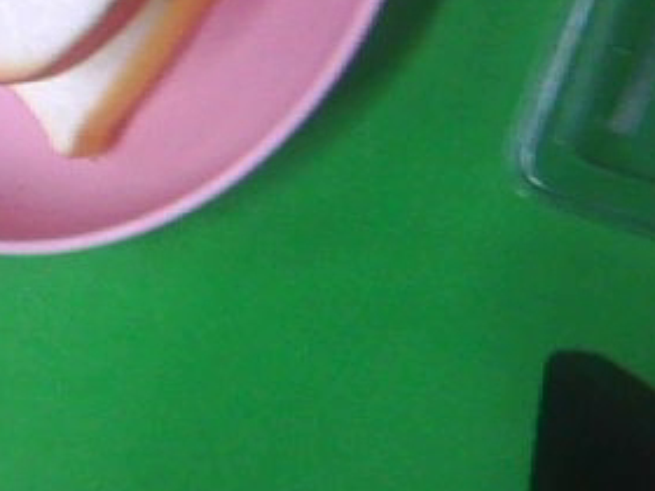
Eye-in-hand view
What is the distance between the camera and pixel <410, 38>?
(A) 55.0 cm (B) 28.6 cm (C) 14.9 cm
(B)

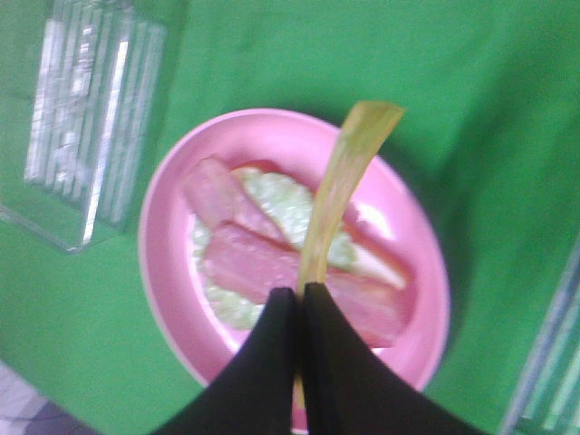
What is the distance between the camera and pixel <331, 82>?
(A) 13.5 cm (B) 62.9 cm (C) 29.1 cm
(C)

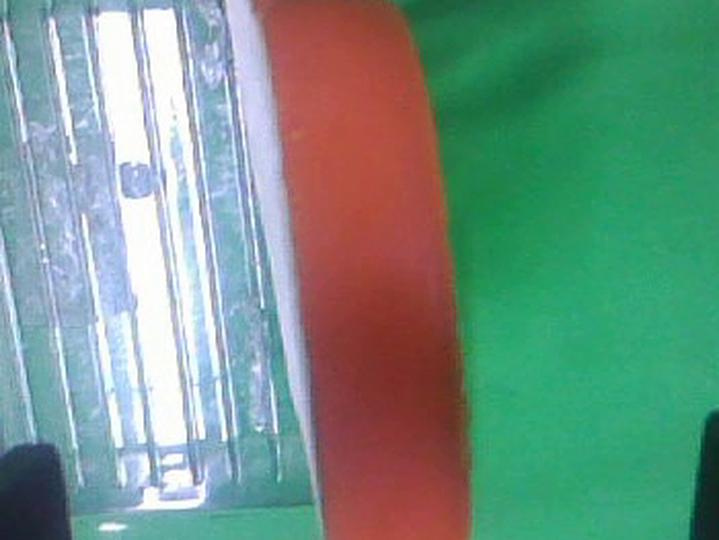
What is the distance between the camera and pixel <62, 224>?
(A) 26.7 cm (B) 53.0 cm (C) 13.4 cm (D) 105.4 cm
(A)

